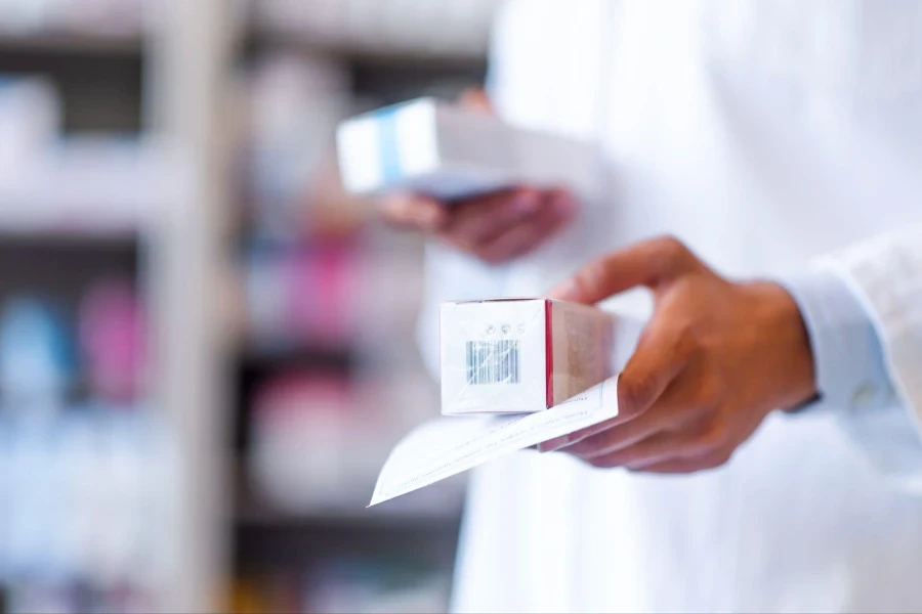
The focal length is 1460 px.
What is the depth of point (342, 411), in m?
1.540
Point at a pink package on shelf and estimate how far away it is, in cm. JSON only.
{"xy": [113, 340], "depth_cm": 152.8}
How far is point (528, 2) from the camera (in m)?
0.887
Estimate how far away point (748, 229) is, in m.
0.746
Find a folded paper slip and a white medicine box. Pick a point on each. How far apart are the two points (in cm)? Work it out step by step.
Folded paper slip: pixel (486, 439), depth ≈ 52.8 cm
White medicine box: pixel (453, 152), depth ≈ 68.9 cm
Offset across the image ≈ 12.1 cm
Depth offset = 68.9 - 52.8 = 16.1 cm
Distance = √(offset across the image² + depth offset²) = √(12.1² + 16.1²) = 20.1 cm
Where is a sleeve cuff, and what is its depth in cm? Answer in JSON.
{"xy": [841, 346], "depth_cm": 64.6}
